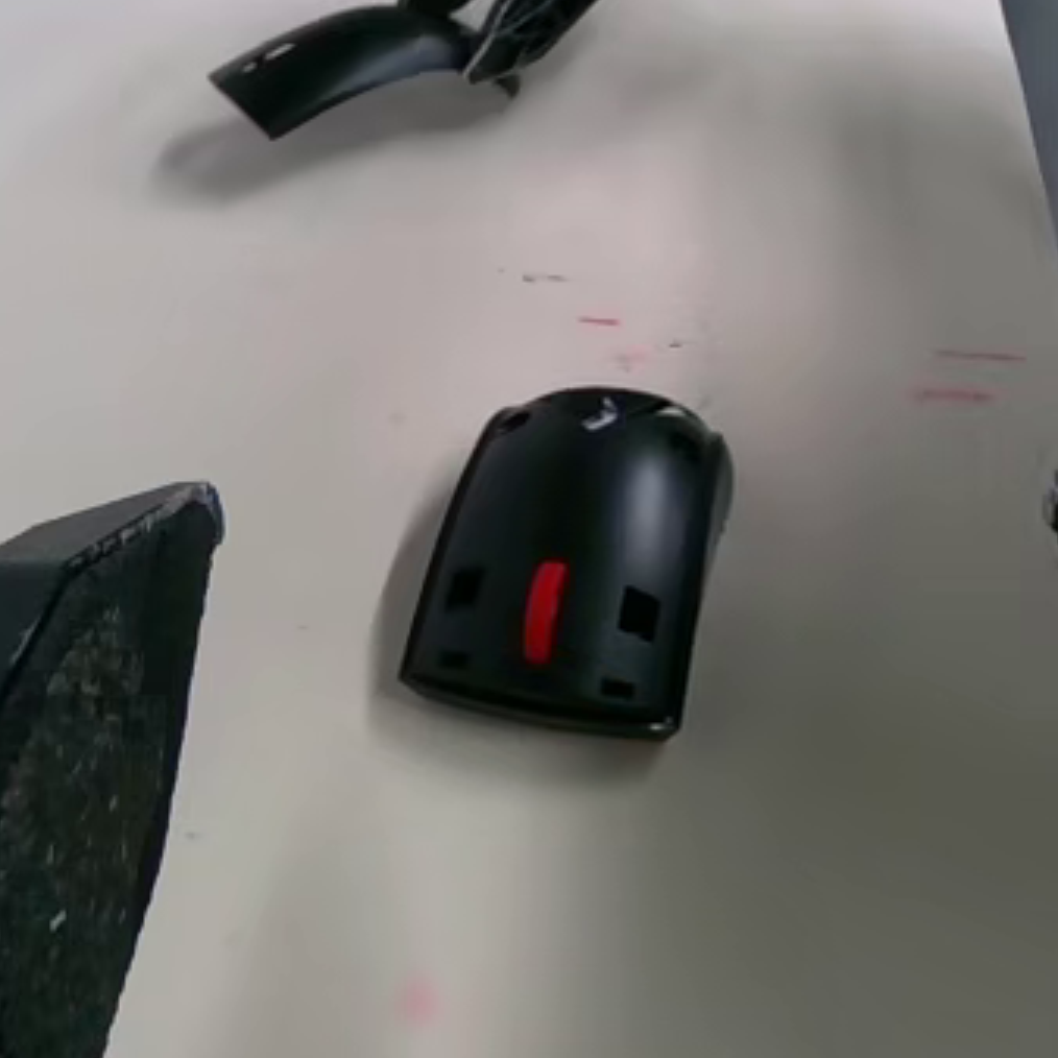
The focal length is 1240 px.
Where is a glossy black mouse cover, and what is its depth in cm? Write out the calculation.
Position in the image: (558, 611)
Endpoints: (441, 526), (701, 582)
Apparent span = √((701 − 441)² + (582 − 526)²) = 266 px
Actual span ≈ 5.6 cm
Depth = focal length × actual span ÷ apparent span = 1240 × 5.6 ÷ 266 = 26.1 cm
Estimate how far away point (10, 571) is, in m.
0.075
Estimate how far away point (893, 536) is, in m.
0.285
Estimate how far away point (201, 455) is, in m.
0.328
